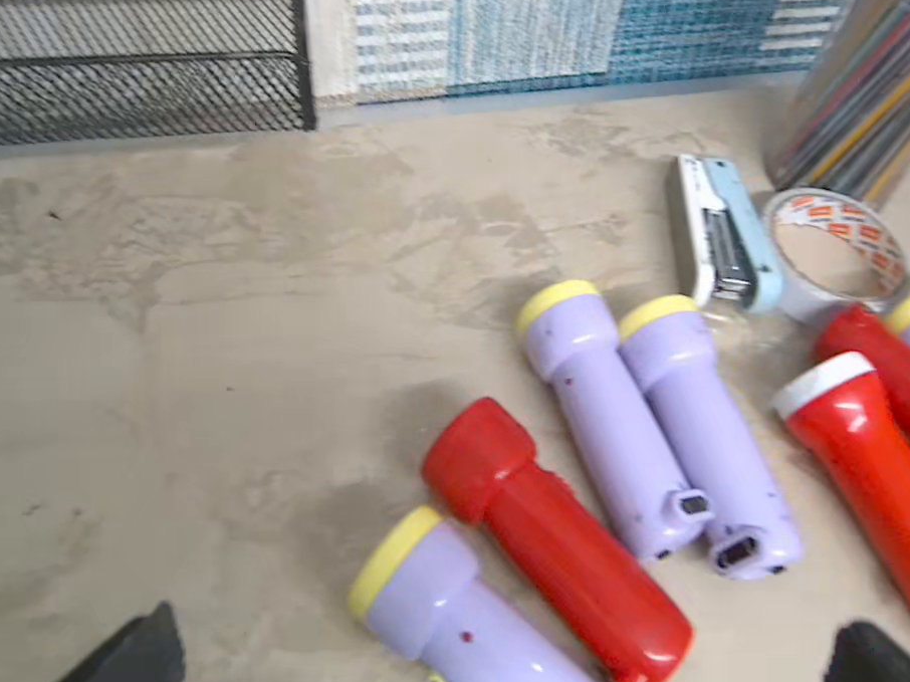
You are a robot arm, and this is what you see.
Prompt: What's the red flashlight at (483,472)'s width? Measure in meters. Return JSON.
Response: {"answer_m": 0.034}

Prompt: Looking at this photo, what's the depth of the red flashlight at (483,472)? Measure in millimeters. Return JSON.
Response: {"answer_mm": 275}

